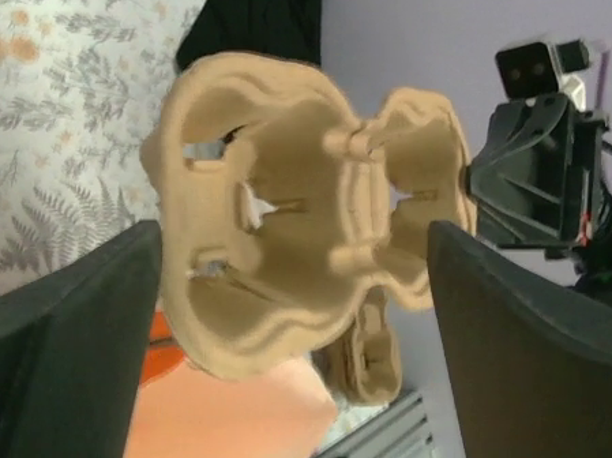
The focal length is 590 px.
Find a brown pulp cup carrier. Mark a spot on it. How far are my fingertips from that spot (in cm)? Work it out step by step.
Where the fingertips would meet: pixel (296, 223), depth ≈ 14.9 cm
Brown pulp cup carrier: pixel (267, 282), depth ≈ 22.4 cm
Forward = object depth - fingertip depth = 22.4 - 14.9 = 7.5 cm
Right of the fingertips ≈ -1.2 cm
Down from the fingertips ≈ 3.2 cm
Distance = sqrt(forward^2 + right^2 + down^2) = sqrt(7.5^2 + (-1.2)^2 + 3.2^2) = 8.2 cm
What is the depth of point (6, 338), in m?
0.072
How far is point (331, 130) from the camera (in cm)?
23.4
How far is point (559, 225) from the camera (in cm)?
35.4
